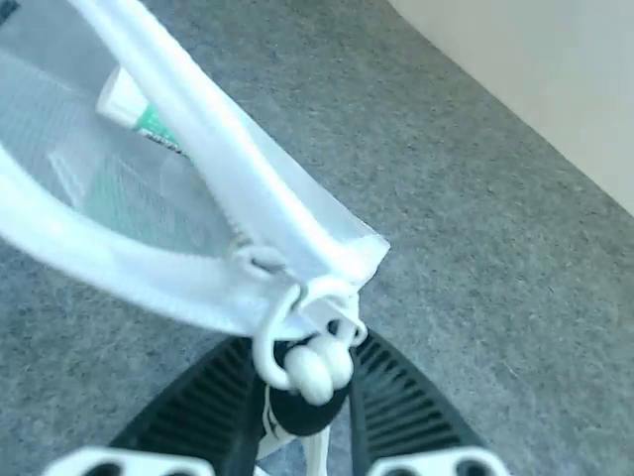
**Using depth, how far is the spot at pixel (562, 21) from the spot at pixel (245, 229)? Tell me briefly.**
Somewhere around 17 in.

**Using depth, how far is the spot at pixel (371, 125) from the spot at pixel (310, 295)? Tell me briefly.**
Somewhere around 11 in.

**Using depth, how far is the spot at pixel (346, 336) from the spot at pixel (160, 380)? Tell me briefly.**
Somewhere around 5 in.

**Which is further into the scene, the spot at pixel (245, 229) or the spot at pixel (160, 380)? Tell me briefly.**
The spot at pixel (160, 380) is more distant.

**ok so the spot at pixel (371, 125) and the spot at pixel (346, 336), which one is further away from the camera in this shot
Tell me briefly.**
the spot at pixel (371, 125)

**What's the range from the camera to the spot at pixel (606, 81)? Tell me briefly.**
It's about 15 in away.

